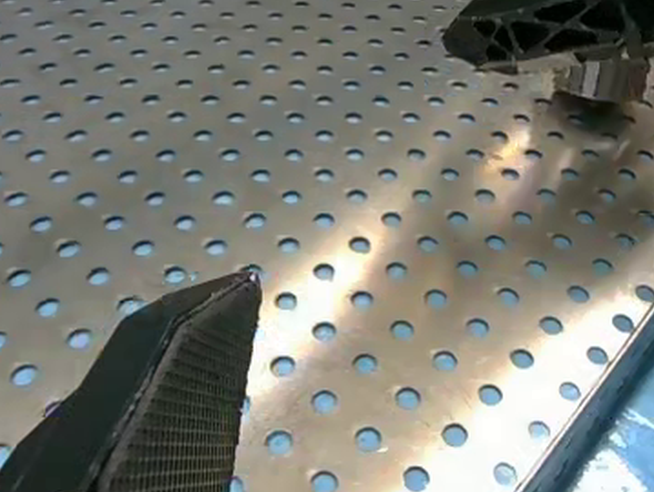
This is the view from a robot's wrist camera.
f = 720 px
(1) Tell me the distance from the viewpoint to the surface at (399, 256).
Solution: Somewhere near 21.2 centimetres.
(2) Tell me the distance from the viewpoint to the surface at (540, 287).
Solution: Somewhere near 20.3 centimetres.
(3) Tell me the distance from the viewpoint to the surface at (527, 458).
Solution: Somewhere near 16.8 centimetres.
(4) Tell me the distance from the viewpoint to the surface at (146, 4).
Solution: Somewhere near 31.3 centimetres.
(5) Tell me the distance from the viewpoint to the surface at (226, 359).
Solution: Somewhere near 9.5 centimetres.
